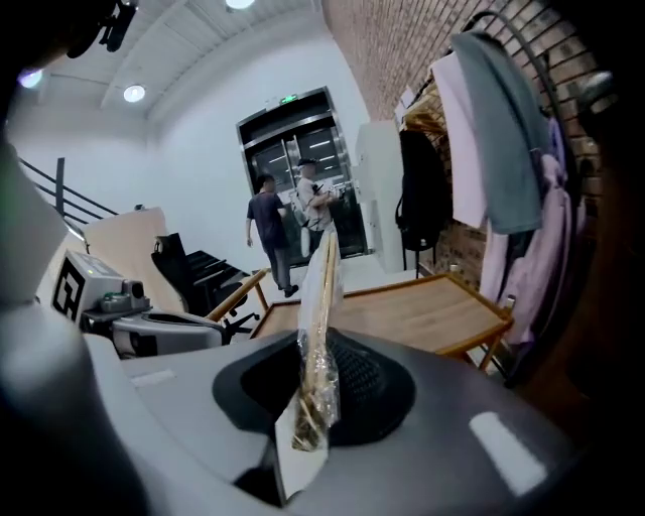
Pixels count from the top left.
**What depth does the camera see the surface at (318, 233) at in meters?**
1.79 m

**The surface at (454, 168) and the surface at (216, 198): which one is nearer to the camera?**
the surface at (454, 168)

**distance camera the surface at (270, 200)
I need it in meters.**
1.63 m

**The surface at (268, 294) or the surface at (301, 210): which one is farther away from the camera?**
the surface at (268, 294)

